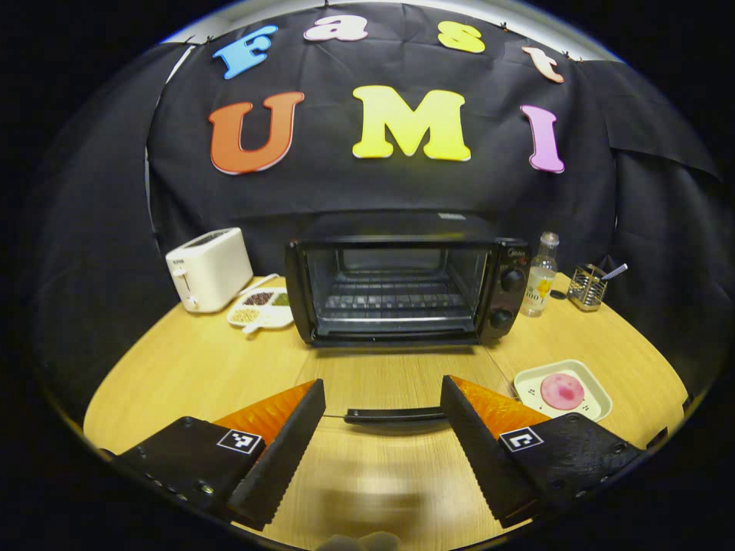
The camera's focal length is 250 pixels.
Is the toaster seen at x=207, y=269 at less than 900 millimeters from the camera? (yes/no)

yes

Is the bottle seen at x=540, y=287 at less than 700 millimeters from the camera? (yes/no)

yes

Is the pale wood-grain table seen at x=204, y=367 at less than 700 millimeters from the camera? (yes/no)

yes

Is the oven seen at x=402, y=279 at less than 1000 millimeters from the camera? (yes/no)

yes

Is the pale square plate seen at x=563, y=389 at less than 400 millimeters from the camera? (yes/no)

yes

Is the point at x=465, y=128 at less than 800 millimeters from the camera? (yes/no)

yes

